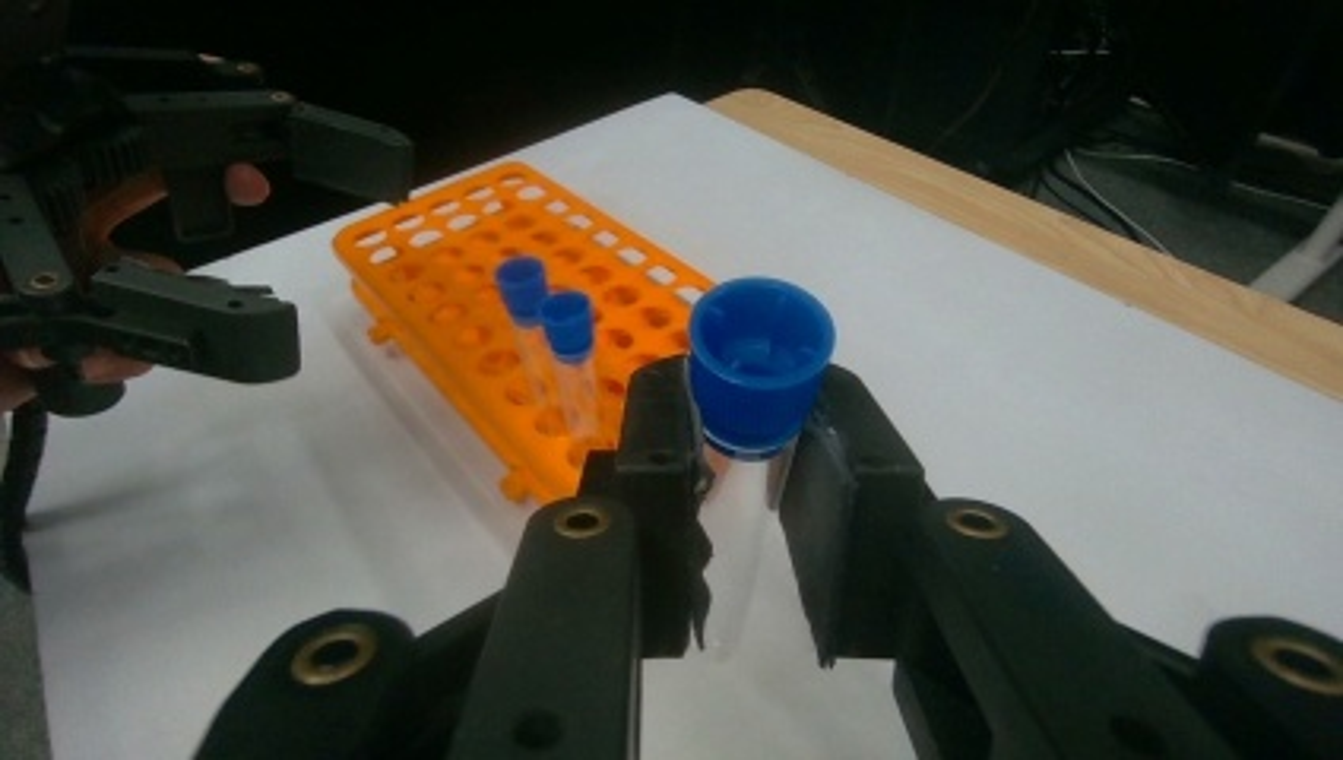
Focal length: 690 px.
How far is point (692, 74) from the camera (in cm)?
149.4
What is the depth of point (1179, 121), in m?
1.555
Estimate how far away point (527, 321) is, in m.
0.223
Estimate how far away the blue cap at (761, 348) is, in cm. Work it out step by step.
True size ≈ 2.0 cm
Edges: (755, 458), (766, 281)
Apparent size = √((766 − 755)² + (458 − 281)²) = 177 px
Distance from the camera = focal length × true size ÷ apparent size = 690 × 2.0 ÷ 177 = 7.8 cm
